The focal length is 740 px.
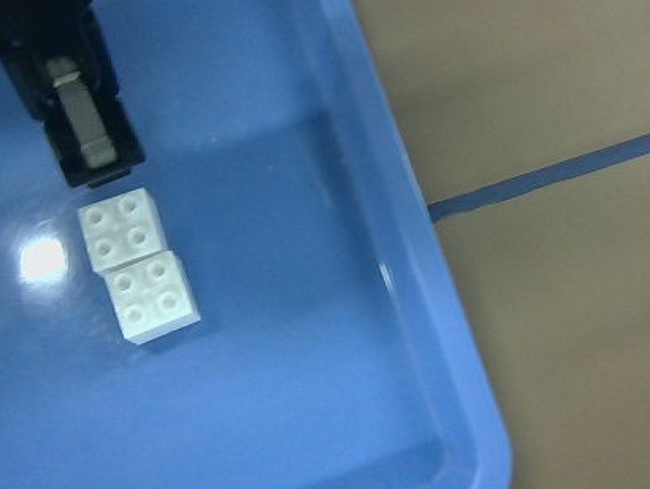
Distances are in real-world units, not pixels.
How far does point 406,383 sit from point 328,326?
0.045m

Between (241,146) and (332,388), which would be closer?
(332,388)

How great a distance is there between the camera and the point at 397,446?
13.19 inches

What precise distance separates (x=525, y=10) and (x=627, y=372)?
0.195 m

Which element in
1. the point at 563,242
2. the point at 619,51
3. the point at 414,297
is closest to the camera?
the point at 414,297

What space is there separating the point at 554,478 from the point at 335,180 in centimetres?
17.5

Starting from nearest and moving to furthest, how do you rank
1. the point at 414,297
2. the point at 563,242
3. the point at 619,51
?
the point at 414,297, the point at 563,242, the point at 619,51

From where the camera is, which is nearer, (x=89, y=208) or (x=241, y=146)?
(x=89, y=208)

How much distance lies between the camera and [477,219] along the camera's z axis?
0.361 metres

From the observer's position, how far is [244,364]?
0.347 metres

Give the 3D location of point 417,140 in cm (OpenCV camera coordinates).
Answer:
(4.7, -5.3, 37.3)

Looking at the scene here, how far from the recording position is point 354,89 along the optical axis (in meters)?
0.347

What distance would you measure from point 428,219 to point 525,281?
0.208ft

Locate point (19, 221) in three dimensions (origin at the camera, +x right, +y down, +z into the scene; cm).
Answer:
(-14.8, -1.1, 37.0)

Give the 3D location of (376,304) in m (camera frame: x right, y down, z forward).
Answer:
(0.025, 0.028, 0.351)

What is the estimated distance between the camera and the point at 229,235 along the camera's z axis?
363 mm

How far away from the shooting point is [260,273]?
35.8cm

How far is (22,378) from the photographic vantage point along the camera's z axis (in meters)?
0.350

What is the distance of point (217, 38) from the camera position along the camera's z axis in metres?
0.389

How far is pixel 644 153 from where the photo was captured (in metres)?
0.366

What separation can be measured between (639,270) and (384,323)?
0.419ft

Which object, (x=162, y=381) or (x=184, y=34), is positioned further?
(x=184, y=34)

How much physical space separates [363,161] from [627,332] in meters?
0.150
